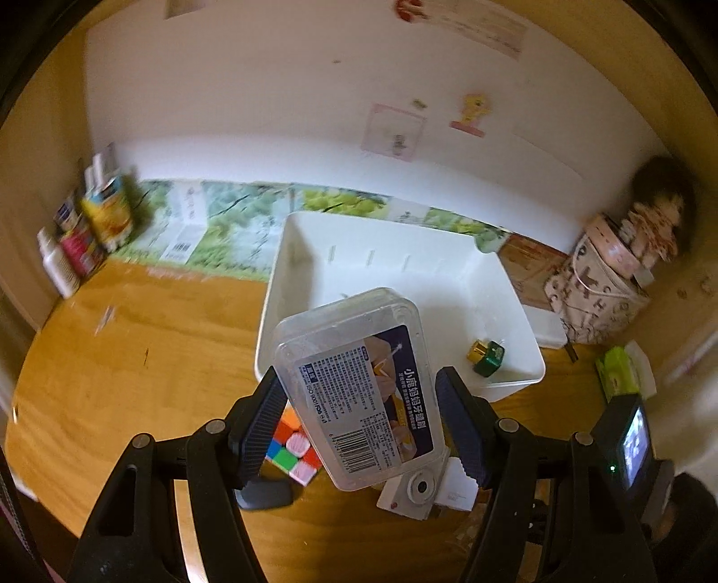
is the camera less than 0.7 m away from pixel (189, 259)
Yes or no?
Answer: yes
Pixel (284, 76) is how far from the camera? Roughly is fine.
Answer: 0.25 m
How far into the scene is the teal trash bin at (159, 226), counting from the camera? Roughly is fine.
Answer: no teal trash bin in view
